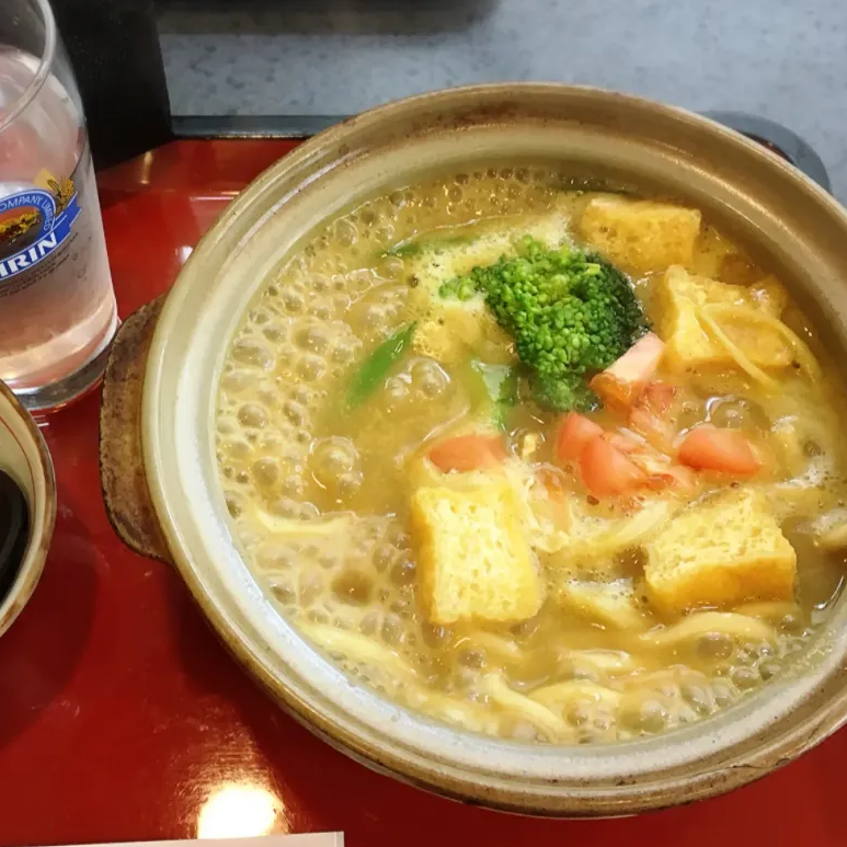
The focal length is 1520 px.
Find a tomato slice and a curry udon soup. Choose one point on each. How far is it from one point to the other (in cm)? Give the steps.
Tomato slice: at (719, 450), depth ≈ 38.3 cm
Curry udon soup: at (540, 457), depth ≈ 38.9 cm
Offset across the image ≈ 4.5 cm
Depth offset = 38.9 − 38.3 = 0.6 cm
Total distance = √(offset across the image² + depth offset²) = √(4.5² + 0.6²) = 4.5 cm
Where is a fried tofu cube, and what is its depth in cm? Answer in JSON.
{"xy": [720, 556], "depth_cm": 36.3}
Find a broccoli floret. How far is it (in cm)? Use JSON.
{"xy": [561, 317], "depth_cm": 39.0}
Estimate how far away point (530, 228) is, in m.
0.418
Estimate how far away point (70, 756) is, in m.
0.384
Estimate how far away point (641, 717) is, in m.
0.350
